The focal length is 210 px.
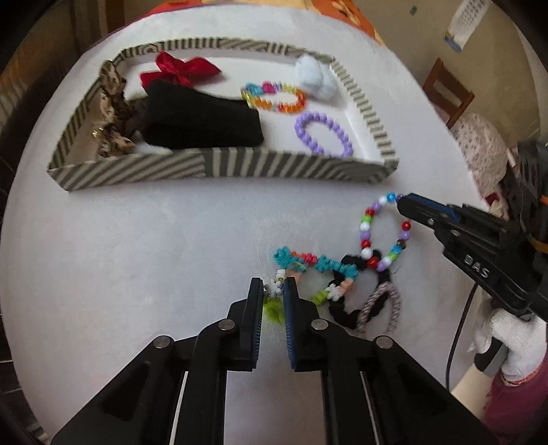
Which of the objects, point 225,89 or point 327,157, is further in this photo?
point 225,89

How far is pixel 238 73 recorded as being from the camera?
0.216 metres

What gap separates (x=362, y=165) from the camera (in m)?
0.168

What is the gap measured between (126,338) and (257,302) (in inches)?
4.20

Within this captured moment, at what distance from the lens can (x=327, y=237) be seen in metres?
0.172

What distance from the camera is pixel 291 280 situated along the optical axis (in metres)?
0.116

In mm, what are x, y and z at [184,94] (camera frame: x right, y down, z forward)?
(-68, -103, 126)

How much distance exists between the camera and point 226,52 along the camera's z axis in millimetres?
218

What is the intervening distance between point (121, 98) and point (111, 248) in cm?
15.7

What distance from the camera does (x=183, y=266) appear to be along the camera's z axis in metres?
0.136

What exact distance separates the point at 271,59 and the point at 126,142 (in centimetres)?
25.1

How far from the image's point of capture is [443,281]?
0.656 feet

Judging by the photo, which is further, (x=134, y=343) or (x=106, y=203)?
(x=106, y=203)

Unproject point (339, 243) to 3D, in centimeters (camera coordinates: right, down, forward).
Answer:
(5.6, 1.2, 17.4)

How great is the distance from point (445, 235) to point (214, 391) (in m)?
0.161

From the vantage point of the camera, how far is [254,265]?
150 mm

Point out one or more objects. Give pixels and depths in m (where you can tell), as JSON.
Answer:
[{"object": "white bench", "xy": [137, 257], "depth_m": 0.128}, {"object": "soft loom-band bracelet", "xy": [324, 263]}, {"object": "striped tray", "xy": [219, 167], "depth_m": 0.149}]

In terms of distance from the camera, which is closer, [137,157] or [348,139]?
[137,157]
